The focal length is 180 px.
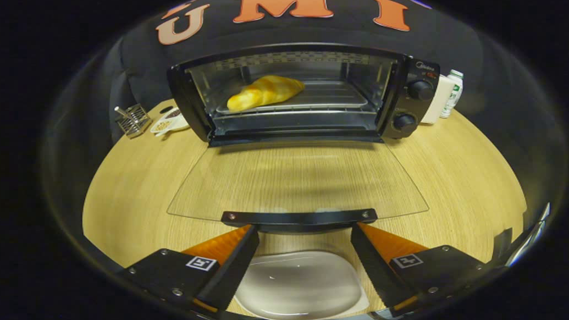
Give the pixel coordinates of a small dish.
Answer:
(167,123)

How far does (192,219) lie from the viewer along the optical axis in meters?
0.24

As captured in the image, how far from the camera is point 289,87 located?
303 mm

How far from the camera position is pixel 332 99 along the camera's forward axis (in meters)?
0.31

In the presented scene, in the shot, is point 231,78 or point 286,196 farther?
point 231,78

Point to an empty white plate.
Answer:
(300, 285)

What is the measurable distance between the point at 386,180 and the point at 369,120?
128 millimetres

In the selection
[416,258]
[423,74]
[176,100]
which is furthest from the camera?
[176,100]

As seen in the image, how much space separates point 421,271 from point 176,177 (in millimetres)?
376

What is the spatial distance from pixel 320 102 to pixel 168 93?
1.01m

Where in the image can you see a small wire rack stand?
[132,117]

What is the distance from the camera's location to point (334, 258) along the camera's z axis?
0.555ft

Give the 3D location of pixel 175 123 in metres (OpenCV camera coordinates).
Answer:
(-0.303, -0.117, 0.423)

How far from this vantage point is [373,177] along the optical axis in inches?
10.48

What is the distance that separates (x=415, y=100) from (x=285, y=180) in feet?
0.82

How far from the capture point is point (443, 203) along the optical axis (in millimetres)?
209

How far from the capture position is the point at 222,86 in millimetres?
324

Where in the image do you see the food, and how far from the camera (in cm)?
(265, 92), 27.3 cm

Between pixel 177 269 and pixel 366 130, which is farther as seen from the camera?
pixel 366 130

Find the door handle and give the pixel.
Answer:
(300, 218)

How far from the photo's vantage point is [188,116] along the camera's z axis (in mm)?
262

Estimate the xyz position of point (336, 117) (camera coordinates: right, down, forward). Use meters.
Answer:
(0.091, -0.088, 0.303)

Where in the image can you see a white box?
(437, 99)
